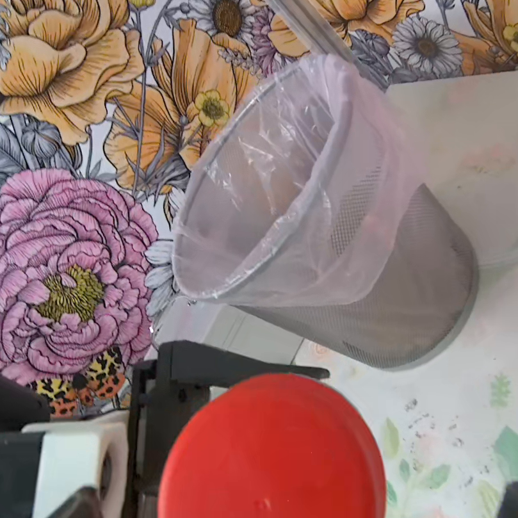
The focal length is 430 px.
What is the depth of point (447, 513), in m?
0.436
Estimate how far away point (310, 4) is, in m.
0.764
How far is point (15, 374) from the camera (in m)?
0.679
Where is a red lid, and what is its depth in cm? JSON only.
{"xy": [270, 499], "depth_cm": 12.0}
